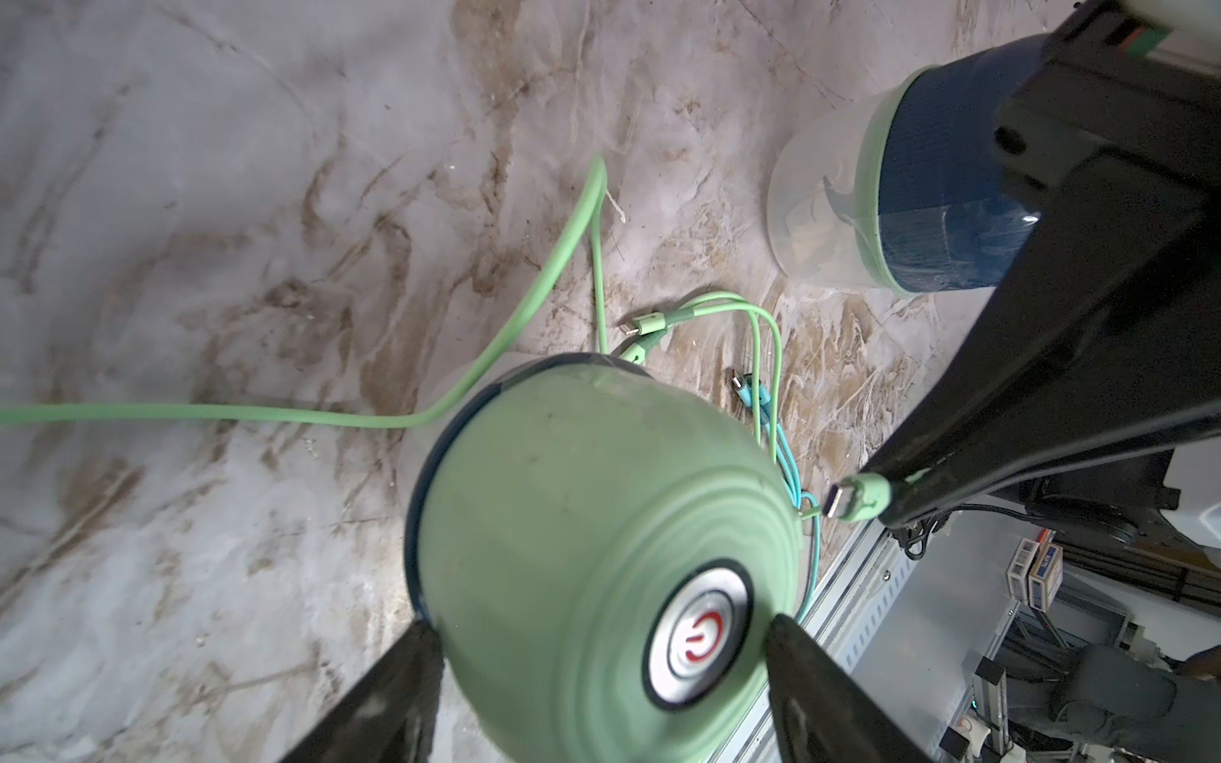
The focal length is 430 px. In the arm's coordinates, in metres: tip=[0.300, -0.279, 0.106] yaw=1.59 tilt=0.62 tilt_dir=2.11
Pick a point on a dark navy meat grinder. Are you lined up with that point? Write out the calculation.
Dark navy meat grinder: at (937, 178)
Going straight down, the gripper lands at: (603, 638)
Offset right in the picture ≈ 0.153 m
Offset up in the picture ≈ 0.113 m
Picture right, in the arm's axes = (cos(yaw), sin(yaw)) = (cos(1.59), sin(1.59)) = (-0.019, 1.000)
Picture up, in the arm's axes = (-sin(yaw), cos(yaw)) = (-1.000, -0.019)
Move = offset right · picture right + offset up · picture up = 0.153 · (-0.019, 1.000) + 0.113 · (-1.000, -0.019) = (-0.116, 0.151) m
Goal = tip + move = (0.300, -0.279) + (-0.116, 0.151) = (0.184, -0.128) m
Distance to move = √((-0.116)² + 0.151²) = 0.190 m
Lined up (within 0.02 m)? 0.190 ≥ 0.02, so no
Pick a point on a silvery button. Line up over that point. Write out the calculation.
Silvery button: at (696, 637)
Going straight down, the gripper lands at: (603, 638)
Offset right in the picture ≈ 0.005 m
Offset up in the picture ≈ 0.012 m
Picture right, in the arm's axes = (cos(yaw), sin(yaw)) = (cos(1.59), sin(1.59)) = (-0.019, 1.000)
Picture up, in the arm's axes = (-sin(yaw), cos(yaw)) = (-1.000, -0.019)
Move = offset right · picture right + offset up · picture up = 0.005 · (-0.019, 1.000) + 0.012 · (-1.000, -0.019) = (-0.012, 0.005) m
Goal = tip + move = (0.300, -0.279) + (-0.012, 0.005) = (0.288, -0.274) m
Distance to move = √((-0.012)² + 0.005²) = 0.013 m
Lined up before moving (within 0.02 m)? 0.013 < 0.02, so yes
